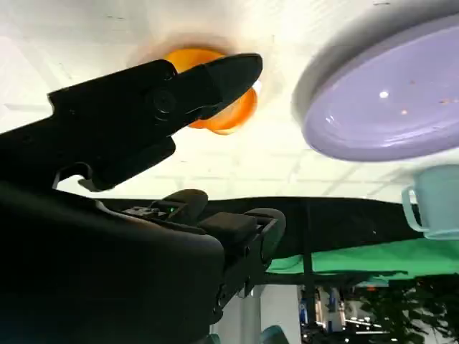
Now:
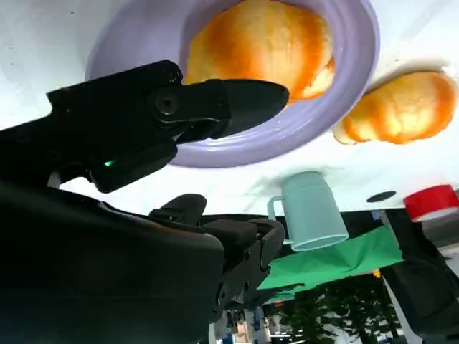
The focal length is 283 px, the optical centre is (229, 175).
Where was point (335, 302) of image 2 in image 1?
[429, 298]
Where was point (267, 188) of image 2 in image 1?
[399, 178]
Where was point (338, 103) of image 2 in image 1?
out of view
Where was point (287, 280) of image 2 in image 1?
[388, 266]
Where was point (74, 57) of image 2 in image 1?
[295, 81]
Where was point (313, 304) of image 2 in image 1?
[402, 296]
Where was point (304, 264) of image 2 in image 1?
[412, 252]
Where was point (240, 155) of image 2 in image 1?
[395, 151]
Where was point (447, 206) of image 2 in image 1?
out of view
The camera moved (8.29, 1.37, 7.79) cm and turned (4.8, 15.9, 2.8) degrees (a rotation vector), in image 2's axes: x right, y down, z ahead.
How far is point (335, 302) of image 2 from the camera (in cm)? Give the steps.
Match in image 1: (429, 298)
Lens distortion: small
With the camera's turn undone = (429, 298) rotated by (-4.8, -15.9, -2.8) degrees = (338, 300)
Disparity in x = 338 − 335 = 3 px, too small to triangulate
Depth ≈ 357.8 cm
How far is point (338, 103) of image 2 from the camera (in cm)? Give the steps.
Match in image 1: out of view, so can't triangulate
Depth ≈ 23.4 cm
